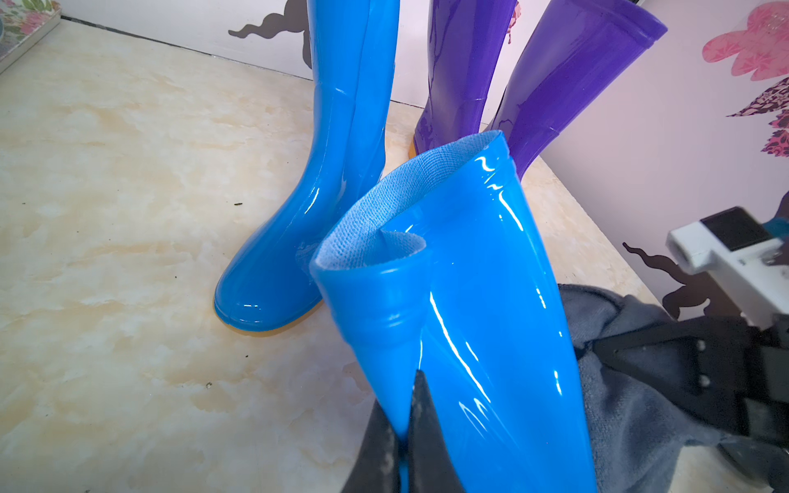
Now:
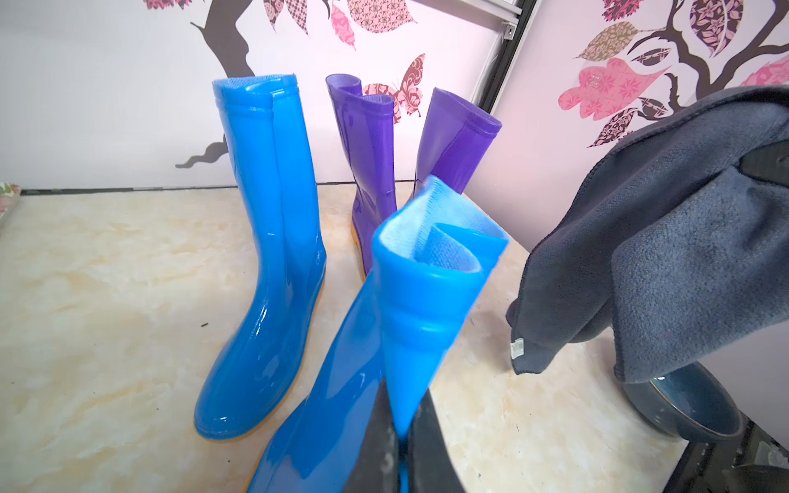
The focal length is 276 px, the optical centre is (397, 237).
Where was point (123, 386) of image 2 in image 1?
[142, 242]
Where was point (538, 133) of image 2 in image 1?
[657, 90]
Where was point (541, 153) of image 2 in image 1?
[654, 117]
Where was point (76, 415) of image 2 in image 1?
[87, 257]
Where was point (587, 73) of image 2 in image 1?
[765, 11]
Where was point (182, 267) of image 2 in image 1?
[221, 138]
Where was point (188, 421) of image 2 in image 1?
[208, 300]
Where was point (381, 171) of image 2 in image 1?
[477, 69]
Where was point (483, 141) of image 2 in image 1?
[633, 49]
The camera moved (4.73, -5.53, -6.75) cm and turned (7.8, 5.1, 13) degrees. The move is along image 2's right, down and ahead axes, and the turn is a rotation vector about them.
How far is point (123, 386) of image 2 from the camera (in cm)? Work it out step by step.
Same point in image 1: (142, 242)
Lens distortion: small, but non-square pixels can throw off triangulation
Depth ≈ 27.9 cm
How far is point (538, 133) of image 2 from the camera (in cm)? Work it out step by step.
Same point in image 1: (657, 90)
Lens distortion: small, but non-square pixels can throw off triangulation
Depth ≈ 70.7 cm
